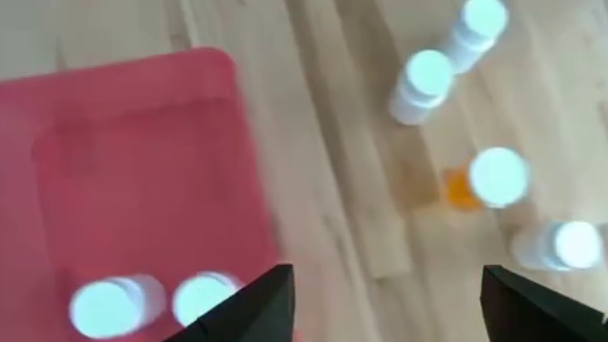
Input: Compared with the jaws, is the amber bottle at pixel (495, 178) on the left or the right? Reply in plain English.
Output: In the photo, the amber bottle at pixel (495, 178) is found to the right of the gripper.
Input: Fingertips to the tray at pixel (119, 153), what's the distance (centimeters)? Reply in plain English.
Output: The tray at pixel (119, 153) sits 32.4 centimeters from the gripper's fingertips.
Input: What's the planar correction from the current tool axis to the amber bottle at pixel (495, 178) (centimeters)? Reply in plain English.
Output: In the gripper frame, pointing the fingers straight at the amber bottle at pixel (495, 178) calls for a shift of 9.5 centimeters right and 3.9 centimeters down.
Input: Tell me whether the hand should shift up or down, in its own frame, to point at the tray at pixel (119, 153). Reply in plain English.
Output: In the gripper's frame, the vertical direction toward the tray at pixel (119, 153) is down.
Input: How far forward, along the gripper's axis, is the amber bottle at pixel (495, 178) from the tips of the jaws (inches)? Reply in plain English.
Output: The fingertips would come level with the amber bottle at pixel (495, 178) after a forward move of 8.4 inches.
